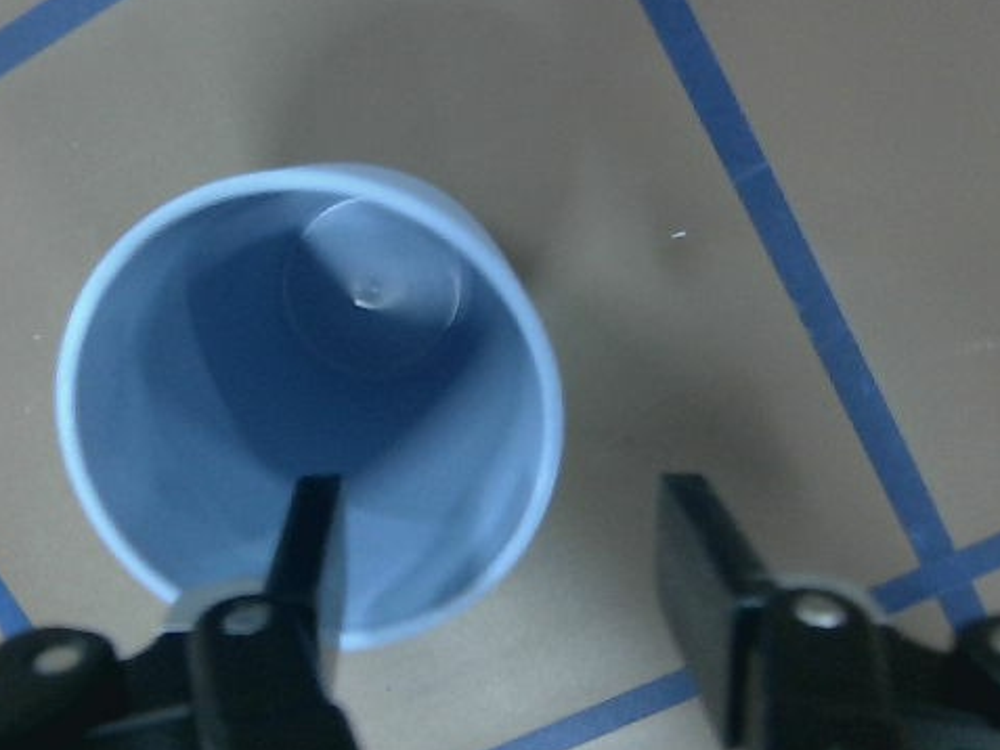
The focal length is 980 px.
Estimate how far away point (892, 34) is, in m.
0.231
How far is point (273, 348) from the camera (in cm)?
22.1
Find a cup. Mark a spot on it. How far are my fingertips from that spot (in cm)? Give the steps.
Where the fingertips would meet: pixel (504, 523), depth ≈ 15.9 cm
Cup: pixel (294, 321), depth ≈ 24.0 cm
Ahead = object depth - fingertip depth = 24.0 - 15.9 = 8.1 cm
Right of the fingertips ≈ -4.6 cm
Down from the fingertips ≈ -3.0 cm
Total distance = sqrt(ahead^2 + right^2 + down^2) = sqrt(8.1^2 + (-4.6)^2 + (-3.0)^2) = 9.8 cm
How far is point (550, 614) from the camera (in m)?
0.273
